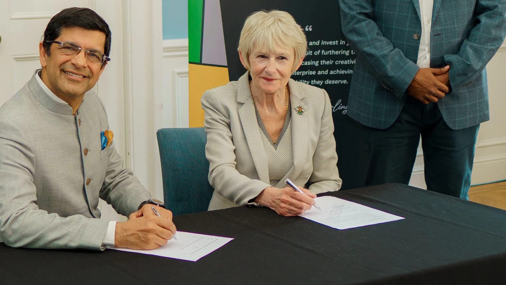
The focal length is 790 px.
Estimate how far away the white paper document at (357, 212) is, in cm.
197.6
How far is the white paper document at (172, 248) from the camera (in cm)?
173.0
